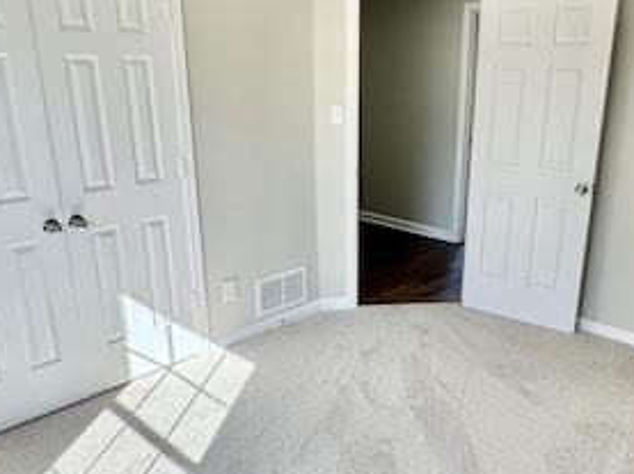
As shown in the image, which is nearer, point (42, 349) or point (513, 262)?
point (42, 349)

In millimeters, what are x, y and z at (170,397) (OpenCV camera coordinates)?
(-684, 778, 2975)

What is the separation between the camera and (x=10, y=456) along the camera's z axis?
2.57m

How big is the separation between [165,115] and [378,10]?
290cm

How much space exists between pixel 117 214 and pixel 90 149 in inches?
12.4

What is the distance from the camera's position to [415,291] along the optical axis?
4210 millimetres

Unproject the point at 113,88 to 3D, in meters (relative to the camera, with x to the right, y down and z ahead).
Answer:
(-0.87, -0.65, 2.78)

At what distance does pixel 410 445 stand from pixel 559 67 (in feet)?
7.08

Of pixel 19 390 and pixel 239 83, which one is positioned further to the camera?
pixel 239 83

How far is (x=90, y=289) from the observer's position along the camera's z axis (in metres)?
2.88

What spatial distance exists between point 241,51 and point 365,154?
2706 mm

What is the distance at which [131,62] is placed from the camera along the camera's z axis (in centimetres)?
282

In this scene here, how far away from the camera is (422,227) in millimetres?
5479

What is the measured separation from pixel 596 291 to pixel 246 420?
2.14m

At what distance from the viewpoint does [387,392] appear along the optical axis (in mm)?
2926

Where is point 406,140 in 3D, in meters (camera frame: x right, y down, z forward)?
(0.83, -0.85, 5.39)

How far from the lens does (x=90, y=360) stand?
2.95m

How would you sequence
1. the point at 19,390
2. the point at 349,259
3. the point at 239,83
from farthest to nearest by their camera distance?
the point at 349,259
the point at 239,83
the point at 19,390

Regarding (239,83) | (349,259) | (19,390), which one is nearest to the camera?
(19,390)

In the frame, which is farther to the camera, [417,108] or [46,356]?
[417,108]

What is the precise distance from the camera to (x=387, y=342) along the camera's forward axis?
347cm

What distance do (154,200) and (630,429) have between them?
2.44 meters

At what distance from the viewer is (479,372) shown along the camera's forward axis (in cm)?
308
